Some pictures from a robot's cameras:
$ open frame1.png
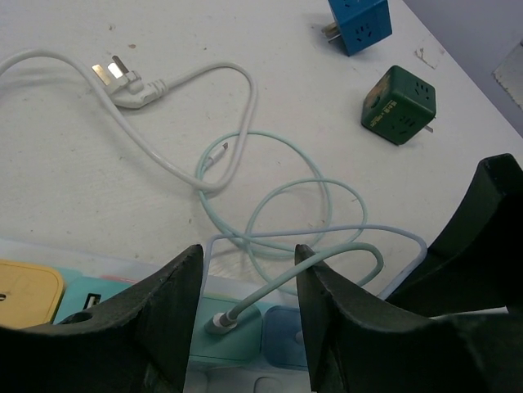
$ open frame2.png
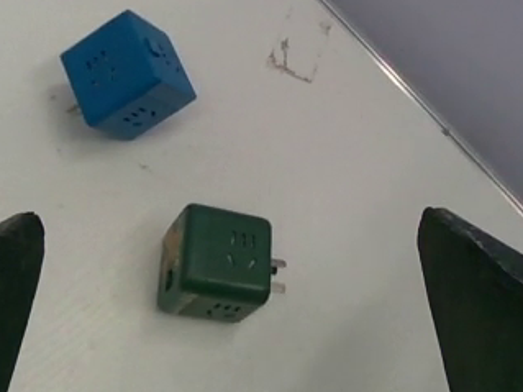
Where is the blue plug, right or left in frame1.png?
Right.

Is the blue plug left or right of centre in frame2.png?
Left.

